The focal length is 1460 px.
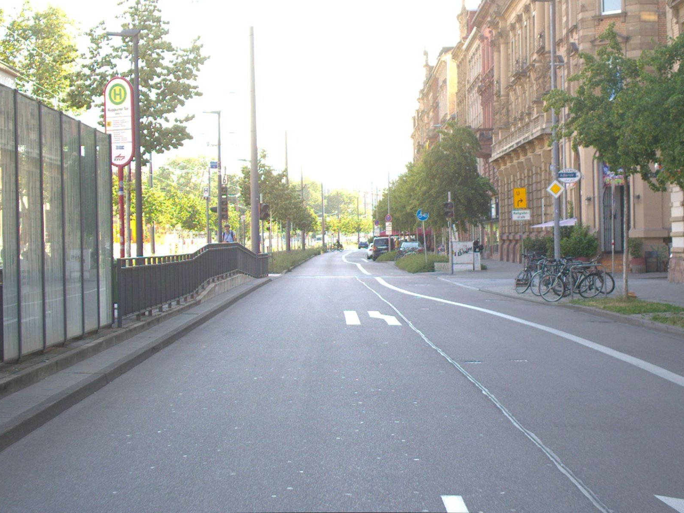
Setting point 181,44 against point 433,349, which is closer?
point 433,349

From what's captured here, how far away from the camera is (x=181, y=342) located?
2071cm

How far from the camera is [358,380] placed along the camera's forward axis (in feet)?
52.8

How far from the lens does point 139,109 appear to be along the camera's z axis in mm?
22817

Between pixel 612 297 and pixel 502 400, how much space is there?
2359 centimetres

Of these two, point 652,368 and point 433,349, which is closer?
point 652,368

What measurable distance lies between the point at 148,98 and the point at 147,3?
379 centimetres

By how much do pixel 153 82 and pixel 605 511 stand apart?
60.5 ft

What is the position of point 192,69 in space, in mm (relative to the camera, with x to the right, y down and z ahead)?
(-2610, -3250, 25543)

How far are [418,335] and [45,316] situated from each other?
983 cm

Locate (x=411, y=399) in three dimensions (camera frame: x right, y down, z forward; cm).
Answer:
(68, 138, 1416)

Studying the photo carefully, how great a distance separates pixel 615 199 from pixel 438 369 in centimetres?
4217

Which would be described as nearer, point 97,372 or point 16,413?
point 16,413

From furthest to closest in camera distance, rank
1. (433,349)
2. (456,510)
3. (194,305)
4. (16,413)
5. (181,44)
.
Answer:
(194,305), (181,44), (433,349), (16,413), (456,510)

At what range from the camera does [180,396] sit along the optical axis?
1423 centimetres

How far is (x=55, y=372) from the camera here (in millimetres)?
14297

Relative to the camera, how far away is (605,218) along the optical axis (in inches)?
2305

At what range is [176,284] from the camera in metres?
25.7

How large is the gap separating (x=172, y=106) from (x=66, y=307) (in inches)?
378

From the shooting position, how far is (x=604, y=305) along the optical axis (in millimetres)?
33092

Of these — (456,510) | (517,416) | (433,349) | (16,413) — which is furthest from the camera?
(433,349)

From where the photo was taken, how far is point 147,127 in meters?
22.8

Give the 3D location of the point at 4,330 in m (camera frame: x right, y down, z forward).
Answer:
(-2.93, 0.63, 12.70)
